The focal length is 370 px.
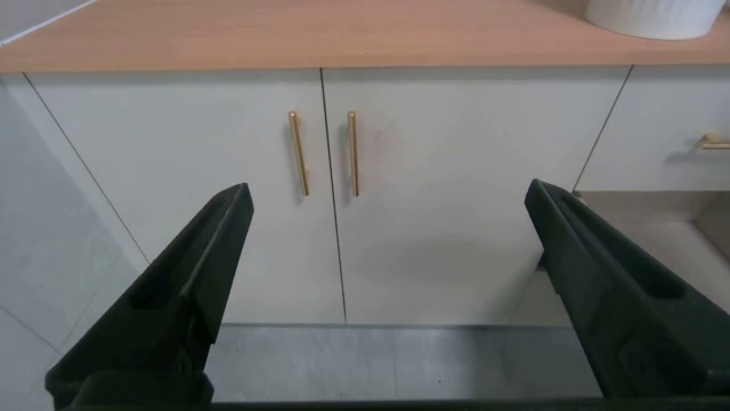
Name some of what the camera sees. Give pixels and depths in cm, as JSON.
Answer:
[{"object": "cabinet doors", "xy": [342, 228], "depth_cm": 70.6}]

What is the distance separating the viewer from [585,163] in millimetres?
592

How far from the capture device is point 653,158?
58.2 cm

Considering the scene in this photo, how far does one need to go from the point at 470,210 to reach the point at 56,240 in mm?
707

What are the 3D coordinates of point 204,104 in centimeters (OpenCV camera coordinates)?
(-22.3, -14.9, 52.2)

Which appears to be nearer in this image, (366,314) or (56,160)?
(56,160)

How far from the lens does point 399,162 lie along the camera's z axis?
59.1 cm

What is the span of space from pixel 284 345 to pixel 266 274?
0.344 m

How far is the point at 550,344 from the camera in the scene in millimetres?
1032

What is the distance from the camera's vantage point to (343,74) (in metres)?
0.484

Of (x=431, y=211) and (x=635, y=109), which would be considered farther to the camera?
(x=431, y=211)

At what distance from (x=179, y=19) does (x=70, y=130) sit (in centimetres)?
24.2

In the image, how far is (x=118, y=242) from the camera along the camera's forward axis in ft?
2.459

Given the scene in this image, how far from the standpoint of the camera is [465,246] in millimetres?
739

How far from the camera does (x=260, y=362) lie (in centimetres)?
102.7

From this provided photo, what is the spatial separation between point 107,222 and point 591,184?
34.60 inches

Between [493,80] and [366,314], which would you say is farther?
[366,314]

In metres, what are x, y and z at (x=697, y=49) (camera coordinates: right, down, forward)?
(0.413, -0.199, 0.454)
